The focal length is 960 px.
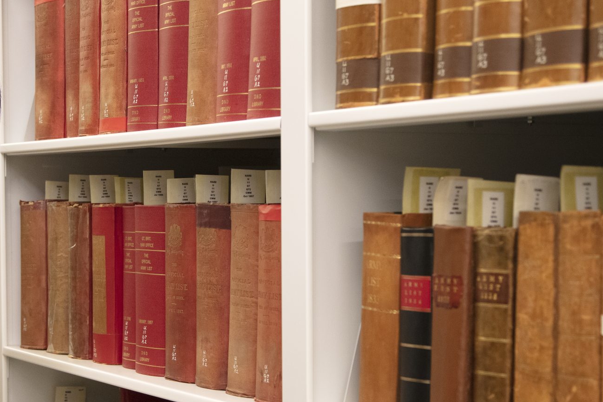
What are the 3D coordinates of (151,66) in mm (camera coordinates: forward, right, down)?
(1554, -244, -219)

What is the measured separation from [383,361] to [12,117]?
104cm

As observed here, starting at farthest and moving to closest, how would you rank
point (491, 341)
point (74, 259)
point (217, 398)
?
point (74, 259)
point (217, 398)
point (491, 341)

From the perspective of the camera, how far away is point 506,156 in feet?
4.55

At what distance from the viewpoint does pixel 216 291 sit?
1.43 metres

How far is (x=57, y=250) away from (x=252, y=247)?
547mm

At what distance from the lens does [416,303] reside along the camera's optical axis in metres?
1.13

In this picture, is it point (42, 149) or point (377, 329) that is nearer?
point (377, 329)

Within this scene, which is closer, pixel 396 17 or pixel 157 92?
pixel 396 17

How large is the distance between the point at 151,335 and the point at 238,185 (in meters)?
0.32

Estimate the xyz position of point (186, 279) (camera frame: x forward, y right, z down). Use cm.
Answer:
(149, -18, 12)

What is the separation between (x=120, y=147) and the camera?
5.21 ft

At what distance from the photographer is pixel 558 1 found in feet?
3.25

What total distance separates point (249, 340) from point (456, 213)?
39 cm

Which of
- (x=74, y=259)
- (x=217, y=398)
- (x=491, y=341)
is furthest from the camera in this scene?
(x=74, y=259)

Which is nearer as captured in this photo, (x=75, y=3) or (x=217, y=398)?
(x=217, y=398)

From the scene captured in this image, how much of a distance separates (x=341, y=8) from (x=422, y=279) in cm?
34

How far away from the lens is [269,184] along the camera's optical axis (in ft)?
4.56

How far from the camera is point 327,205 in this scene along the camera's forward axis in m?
1.23

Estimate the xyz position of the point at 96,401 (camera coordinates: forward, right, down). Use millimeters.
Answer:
(1969, -430, 423)

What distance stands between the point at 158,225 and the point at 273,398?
0.39 m

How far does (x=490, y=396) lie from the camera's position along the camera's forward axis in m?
1.06

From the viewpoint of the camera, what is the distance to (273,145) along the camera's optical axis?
1.78 m
